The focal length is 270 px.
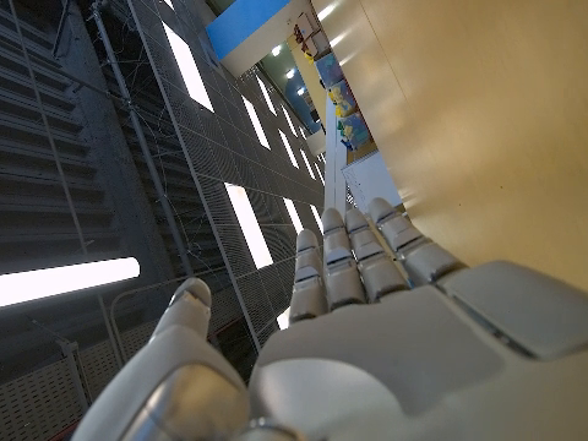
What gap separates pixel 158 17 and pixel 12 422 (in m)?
4.67

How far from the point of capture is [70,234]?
2788mm

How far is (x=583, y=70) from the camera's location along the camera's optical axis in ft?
0.58

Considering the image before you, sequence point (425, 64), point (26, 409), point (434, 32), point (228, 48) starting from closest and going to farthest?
1. point (434, 32)
2. point (425, 64)
3. point (26, 409)
4. point (228, 48)

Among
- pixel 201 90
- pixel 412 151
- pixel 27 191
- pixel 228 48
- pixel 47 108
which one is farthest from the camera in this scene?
pixel 228 48

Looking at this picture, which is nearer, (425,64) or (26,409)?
(425,64)

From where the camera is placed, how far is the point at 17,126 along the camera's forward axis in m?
2.80

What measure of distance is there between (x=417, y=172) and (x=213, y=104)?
4473mm

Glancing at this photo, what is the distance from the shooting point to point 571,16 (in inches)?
6.80

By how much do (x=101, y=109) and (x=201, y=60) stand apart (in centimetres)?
198.7

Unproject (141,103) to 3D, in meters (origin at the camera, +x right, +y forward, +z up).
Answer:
(-2.421, 4.196, 1.693)

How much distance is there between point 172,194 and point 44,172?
1430 millimetres

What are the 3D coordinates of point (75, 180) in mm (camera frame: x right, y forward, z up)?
(-2715, 3177, 452)

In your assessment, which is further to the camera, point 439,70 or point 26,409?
point 26,409

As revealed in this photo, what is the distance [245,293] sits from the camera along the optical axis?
10.328 ft

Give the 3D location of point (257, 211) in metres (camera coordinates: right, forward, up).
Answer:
(-0.612, 4.473, 0.131)

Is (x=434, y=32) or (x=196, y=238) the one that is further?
(x=196, y=238)

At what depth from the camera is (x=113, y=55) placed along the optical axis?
3761 mm

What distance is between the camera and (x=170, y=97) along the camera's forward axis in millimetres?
3455

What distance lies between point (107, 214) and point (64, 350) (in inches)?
91.69

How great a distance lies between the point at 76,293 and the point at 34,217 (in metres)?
1.79

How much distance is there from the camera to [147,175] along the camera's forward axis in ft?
12.32

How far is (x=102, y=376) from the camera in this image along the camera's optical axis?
1586 millimetres
